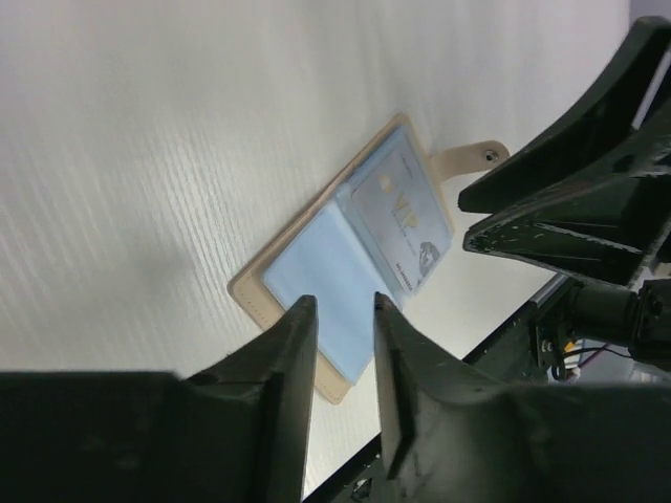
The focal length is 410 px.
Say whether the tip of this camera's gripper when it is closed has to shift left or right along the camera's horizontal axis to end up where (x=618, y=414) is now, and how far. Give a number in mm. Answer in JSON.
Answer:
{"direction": "right", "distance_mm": 21}

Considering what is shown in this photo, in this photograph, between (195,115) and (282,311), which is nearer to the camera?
(195,115)

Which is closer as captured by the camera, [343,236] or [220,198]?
[220,198]

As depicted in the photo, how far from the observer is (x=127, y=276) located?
0.541 ft

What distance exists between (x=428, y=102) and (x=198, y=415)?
0.906ft

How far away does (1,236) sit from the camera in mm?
137

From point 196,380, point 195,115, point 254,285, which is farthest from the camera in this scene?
point 254,285

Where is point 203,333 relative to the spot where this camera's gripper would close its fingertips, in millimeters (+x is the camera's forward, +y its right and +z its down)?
(40, -64, 19)

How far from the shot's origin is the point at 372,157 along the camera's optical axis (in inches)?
9.54

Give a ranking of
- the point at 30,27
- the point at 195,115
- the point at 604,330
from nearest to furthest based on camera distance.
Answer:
the point at 30,27 → the point at 195,115 → the point at 604,330

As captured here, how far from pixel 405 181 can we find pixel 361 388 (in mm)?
136

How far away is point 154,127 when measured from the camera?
0.166 m

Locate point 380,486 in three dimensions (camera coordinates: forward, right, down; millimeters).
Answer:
(286, 28, 165)

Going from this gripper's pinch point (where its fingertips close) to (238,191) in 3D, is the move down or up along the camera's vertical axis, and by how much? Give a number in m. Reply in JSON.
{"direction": "up", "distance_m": 0.048}

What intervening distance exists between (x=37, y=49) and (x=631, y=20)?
68.5 cm

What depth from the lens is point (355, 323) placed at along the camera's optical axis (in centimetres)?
25.3

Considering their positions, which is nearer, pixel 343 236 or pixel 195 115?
pixel 195 115

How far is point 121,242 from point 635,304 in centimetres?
47.4

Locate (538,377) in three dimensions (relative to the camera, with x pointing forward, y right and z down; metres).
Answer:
(0.434, 0.211, 0.134)

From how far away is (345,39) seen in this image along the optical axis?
0.227 meters

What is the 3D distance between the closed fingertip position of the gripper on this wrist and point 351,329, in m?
0.105

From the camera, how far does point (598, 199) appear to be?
0.184 m

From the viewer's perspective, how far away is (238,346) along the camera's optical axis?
0.202 meters

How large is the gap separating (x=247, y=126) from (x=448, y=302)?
8.15 inches

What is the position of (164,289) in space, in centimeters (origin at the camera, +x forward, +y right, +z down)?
(17.5, -7.6, 1.6)

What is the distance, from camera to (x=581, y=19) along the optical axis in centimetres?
43.8

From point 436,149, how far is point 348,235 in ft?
0.340
